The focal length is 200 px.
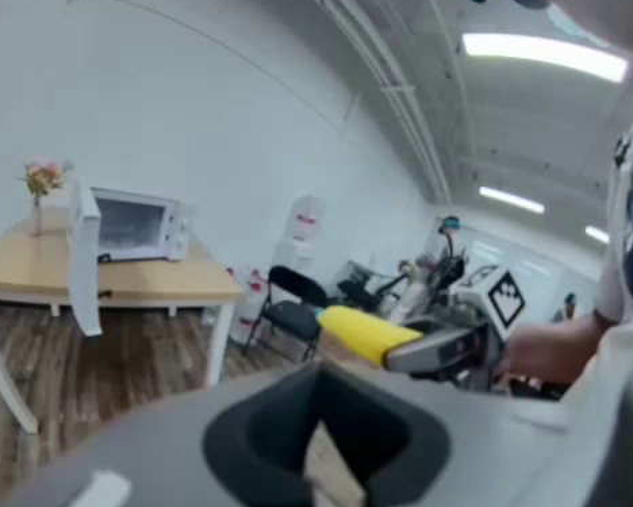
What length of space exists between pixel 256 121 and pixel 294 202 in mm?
849

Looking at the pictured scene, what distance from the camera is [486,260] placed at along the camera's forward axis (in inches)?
150.27

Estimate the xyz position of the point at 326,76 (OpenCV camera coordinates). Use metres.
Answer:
(0.103, -1.827, 1.726)

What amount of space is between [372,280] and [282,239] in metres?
1.724

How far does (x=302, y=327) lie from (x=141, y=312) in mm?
1281

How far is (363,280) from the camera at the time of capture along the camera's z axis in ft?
9.858

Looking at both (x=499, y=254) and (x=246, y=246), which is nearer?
(x=246, y=246)

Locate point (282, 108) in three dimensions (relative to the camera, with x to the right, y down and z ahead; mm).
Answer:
(-301, -1274, 1571)

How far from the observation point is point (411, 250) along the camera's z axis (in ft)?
15.426

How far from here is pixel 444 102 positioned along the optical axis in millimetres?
2470

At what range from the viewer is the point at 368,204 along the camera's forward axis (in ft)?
9.623

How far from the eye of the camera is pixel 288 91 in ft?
5.058

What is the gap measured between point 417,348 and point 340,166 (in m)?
2.406

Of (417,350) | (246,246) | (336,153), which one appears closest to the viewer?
(417,350)

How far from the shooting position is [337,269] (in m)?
2.985

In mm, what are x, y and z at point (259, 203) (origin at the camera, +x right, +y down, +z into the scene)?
(-520, -457, 1785)

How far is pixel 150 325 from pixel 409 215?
14.334 ft

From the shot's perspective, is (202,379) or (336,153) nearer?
(202,379)

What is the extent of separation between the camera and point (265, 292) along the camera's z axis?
1.529 metres

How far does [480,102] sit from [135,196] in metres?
3.948

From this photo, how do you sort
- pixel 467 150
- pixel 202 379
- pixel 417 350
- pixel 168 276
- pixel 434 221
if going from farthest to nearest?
pixel 434 221 > pixel 467 150 > pixel 202 379 > pixel 168 276 > pixel 417 350

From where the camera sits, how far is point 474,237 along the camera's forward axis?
13.335ft
